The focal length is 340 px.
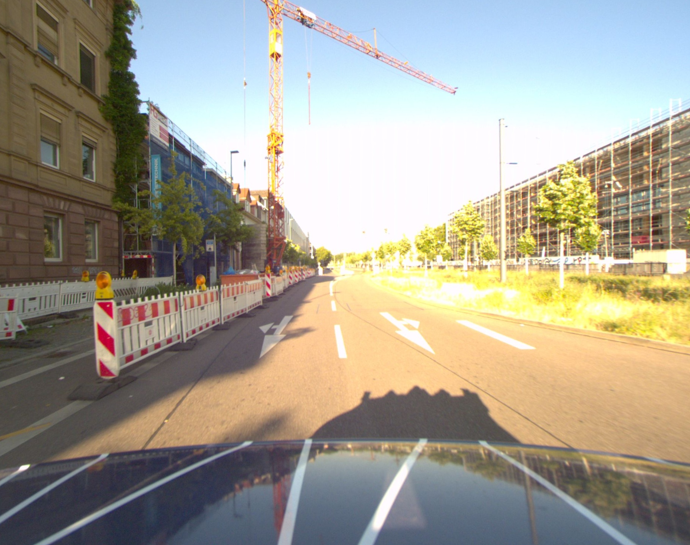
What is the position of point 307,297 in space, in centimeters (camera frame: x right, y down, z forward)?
(-206, 132, 1734)

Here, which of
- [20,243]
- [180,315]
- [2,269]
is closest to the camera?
[180,315]

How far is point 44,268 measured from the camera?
36.7 ft

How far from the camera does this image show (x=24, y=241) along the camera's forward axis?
10300 millimetres

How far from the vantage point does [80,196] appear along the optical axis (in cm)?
1303

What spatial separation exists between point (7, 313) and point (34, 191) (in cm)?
680

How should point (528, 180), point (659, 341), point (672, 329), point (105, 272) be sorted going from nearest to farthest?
1. point (659, 341)
2. point (672, 329)
3. point (105, 272)
4. point (528, 180)

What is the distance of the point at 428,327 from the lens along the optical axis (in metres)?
8.98

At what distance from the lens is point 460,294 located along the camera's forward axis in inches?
577

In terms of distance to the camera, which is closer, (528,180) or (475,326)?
(475,326)

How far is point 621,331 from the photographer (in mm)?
6542

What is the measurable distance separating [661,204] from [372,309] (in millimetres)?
57809

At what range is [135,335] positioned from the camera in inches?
198

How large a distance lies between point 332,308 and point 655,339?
28.9ft

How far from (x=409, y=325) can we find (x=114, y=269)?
14.2 metres

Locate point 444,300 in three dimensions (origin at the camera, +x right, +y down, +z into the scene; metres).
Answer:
(3.58, 1.05, 13.19)

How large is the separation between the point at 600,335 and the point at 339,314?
669cm

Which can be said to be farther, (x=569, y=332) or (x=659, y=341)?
(x=569, y=332)

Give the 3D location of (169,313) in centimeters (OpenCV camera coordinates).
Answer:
(-336, 79, 611)

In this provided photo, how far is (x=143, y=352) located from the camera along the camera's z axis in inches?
205

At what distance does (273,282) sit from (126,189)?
28.4 ft

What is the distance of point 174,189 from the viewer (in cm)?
1334

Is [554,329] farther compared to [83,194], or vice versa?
[83,194]
